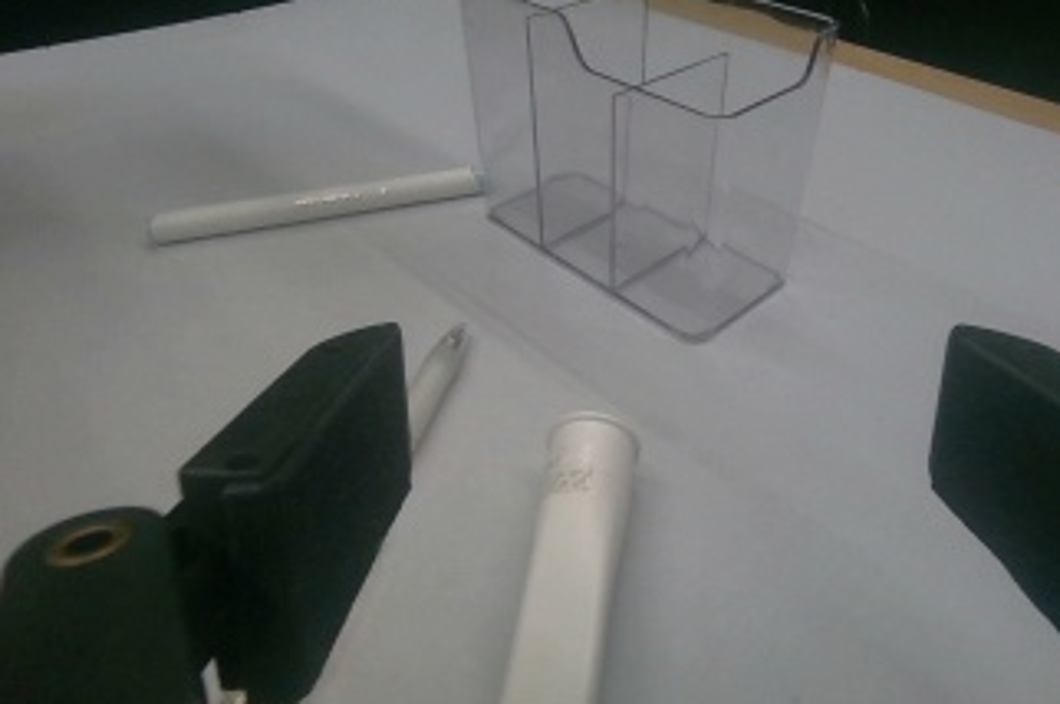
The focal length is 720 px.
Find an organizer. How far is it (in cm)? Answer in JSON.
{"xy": [676, 228], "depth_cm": 23.5}
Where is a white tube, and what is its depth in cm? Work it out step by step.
Location: (561, 633)
Edges: (531, 560), (612, 573)
Size in pixels = √((612 - 531)² + (573 - 560)²) = 82 px
Physical size ≈ 1.9 cm
Depth = focal length · physical size / size in pixels = 720 · 1.9 / 82 = 16.7 cm
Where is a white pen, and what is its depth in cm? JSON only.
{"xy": [314, 205], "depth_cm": 31.7}
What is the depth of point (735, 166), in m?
0.22
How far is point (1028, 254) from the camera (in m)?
0.30
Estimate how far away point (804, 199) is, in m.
0.34
